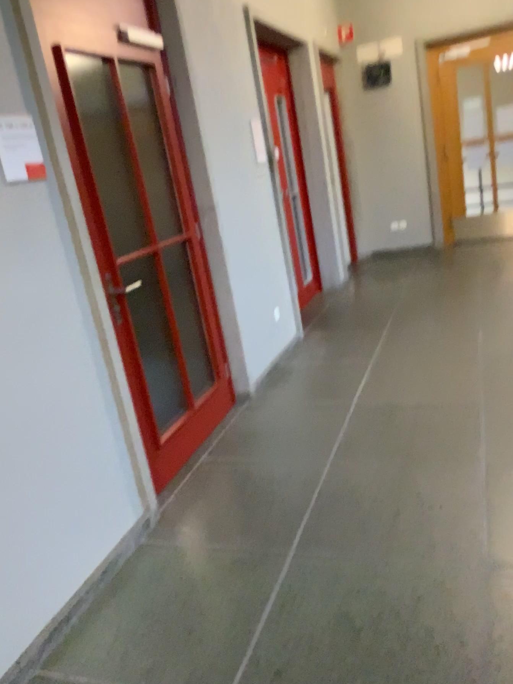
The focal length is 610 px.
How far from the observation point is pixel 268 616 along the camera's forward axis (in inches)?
77.4

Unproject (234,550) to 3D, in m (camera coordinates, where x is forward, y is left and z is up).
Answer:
(2.33, 0.08, -0.79)

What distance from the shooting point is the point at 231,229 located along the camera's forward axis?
3.73 metres

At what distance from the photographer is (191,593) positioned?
2.13 metres

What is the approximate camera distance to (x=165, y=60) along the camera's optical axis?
10.3 ft

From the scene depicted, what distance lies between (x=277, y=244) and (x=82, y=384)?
2.53 meters

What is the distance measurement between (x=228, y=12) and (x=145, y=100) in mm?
1278

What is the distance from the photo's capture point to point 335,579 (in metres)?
2.08

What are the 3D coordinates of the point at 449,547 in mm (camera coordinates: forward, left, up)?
(2119, -670, -714)

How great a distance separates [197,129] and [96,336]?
153 centimetres

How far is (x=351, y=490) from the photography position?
2.56m

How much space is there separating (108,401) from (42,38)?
137 cm

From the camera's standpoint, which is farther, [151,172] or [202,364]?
[202,364]

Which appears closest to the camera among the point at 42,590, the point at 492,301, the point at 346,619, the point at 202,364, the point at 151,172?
the point at 346,619

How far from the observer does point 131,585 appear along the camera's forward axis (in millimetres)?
2237

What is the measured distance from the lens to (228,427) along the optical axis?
3350 mm

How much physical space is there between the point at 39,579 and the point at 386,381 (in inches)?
86.3

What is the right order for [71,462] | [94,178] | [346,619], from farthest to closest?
[94,178]
[71,462]
[346,619]

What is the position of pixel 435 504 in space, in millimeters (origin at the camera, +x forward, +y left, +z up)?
(2357, -691, -630)

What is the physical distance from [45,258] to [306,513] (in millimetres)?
1404

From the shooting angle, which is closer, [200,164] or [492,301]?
[200,164]

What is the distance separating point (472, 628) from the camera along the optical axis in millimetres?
1776

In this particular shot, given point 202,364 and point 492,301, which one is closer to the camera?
point 202,364
